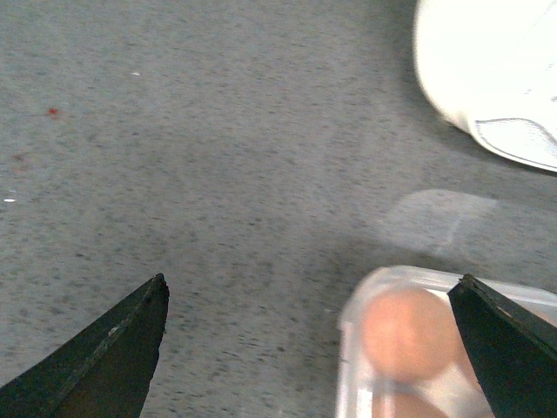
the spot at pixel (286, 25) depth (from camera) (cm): 35.3
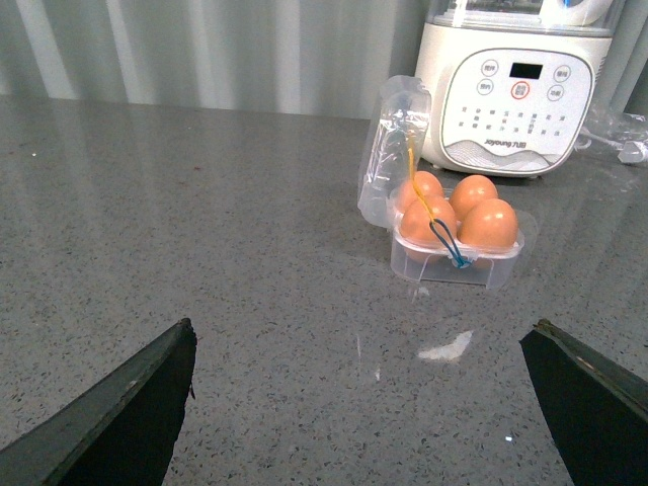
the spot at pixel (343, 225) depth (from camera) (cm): 40.0
